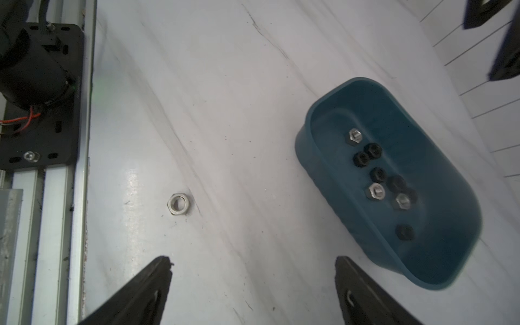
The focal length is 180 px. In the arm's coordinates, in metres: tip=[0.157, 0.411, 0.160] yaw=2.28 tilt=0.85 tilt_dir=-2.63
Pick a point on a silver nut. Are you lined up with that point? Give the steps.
Silver nut: at (374, 192)
Where the gripper would land if lowered straight down: (229, 249)
Gap right in the picture: about 0.218 m
Gap up in the picture: about 0.075 m
Picture right, in the arm's axes = (cos(yaw), sin(yaw)) = (cos(2.28), sin(2.28)) = (-0.651, 0.759)
Picture up, in the arm's axes = (-sin(yaw), cos(yaw)) = (-0.759, -0.651)
Move = gap right * picture right + gap up * picture up = 0.218 * (-0.651, 0.759) + 0.075 * (-0.759, -0.651) = (-0.199, 0.117) m
New position = tip + move = (0.157, 0.411) + (-0.199, 0.117) = (-0.042, 0.528) m
Length of the move = sqrt((-0.199)^2 + 0.117^2) = 0.231 m
Lined up (within 0.02 m)? 0.231 >= 0.02, so no
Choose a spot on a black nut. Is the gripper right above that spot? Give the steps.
Black nut: at (372, 148)
Where the gripper would land if lowered straight down: (229, 249)
Gap right in the picture: about 0.232 m
Gap up in the picture: about 0.146 m
Picture right, in the arm's axes = (cos(yaw), sin(yaw)) = (cos(2.28), sin(2.28)) = (-0.651, 0.759)
Picture up, in the arm's axes = (-sin(yaw), cos(yaw)) = (-0.759, -0.651)
Move = gap right * picture right + gap up * picture up = 0.232 * (-0.651, 0.759) + 0.146 * (-0.759, -0.651) = (-0.262, 0.081) m
New position = tip + move = (0.157, 0.411) + (-0.262, 0.081) = (-0.105, 0.492) m
Length of the move = sqrt((-0.262)^2 + 0.081^2) = 0.274 m
Lined up (within 0.02 m)? 0.274 >= 0.02, so no
